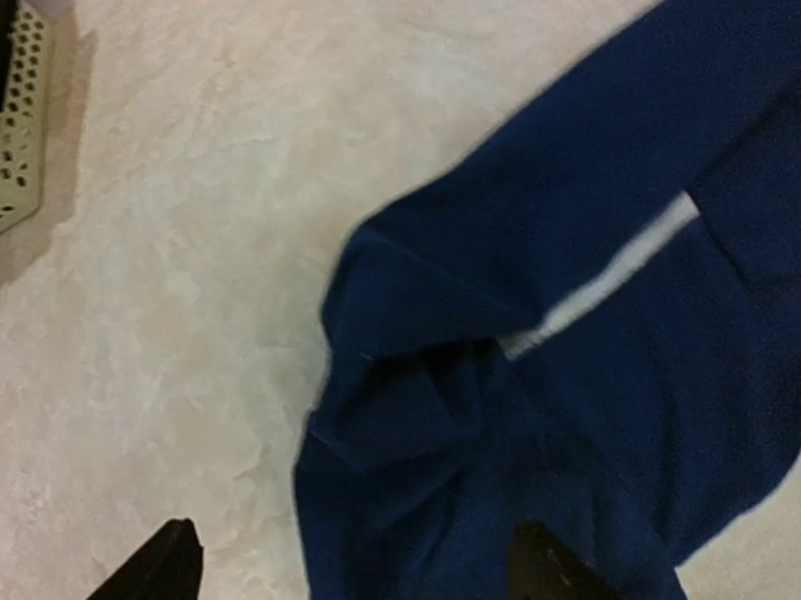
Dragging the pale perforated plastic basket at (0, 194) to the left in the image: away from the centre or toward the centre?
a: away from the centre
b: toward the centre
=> a
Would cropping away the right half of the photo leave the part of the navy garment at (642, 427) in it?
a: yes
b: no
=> b
